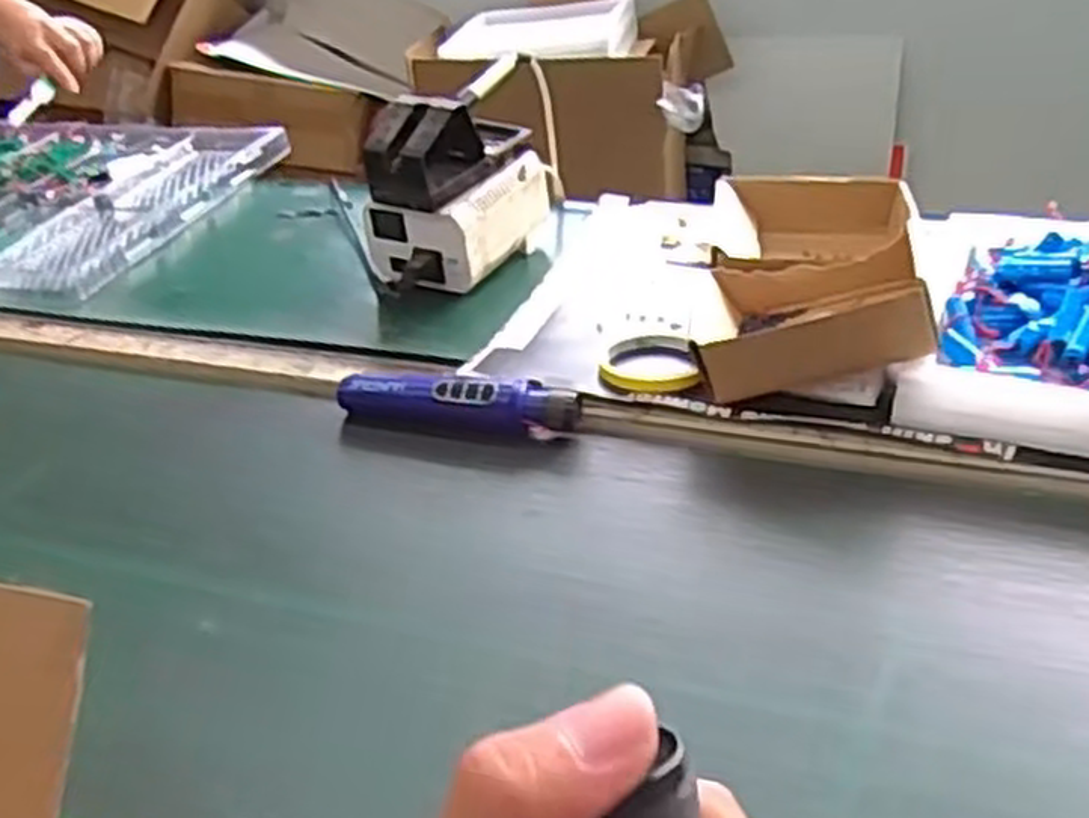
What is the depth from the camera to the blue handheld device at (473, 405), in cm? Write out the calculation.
Edge pixels: (336, 393), (581, 415)
Physical size across the line of sight ~ 18.7 cm
Size in pixels = sqrt((581 - 336)**2 + (415 - 393)**2) = 246 px
Focal length ~ 1090 px
Depth = focal length * physical size / size in pixels = 1090 * 18.7 / 246 = 82.9 cm
